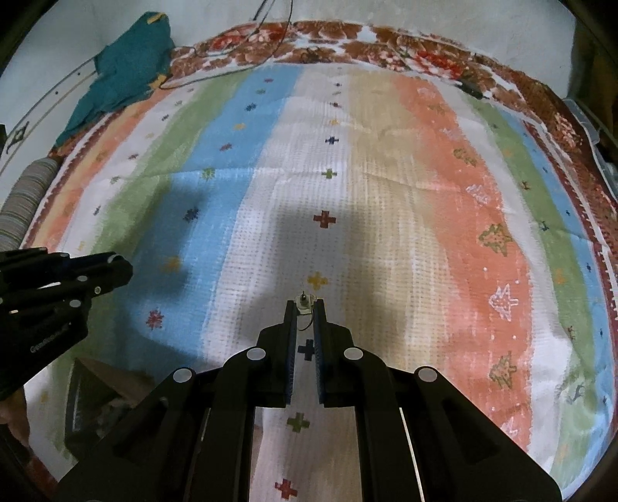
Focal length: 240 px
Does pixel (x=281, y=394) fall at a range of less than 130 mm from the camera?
yes
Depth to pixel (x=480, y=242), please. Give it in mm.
about 200 mm
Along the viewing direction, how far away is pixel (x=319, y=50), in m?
about 0.477 m
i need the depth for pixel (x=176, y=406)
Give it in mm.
about 50 mm
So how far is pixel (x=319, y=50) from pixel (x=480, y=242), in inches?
about 24.7 in
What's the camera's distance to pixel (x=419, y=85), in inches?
about 15.2 in
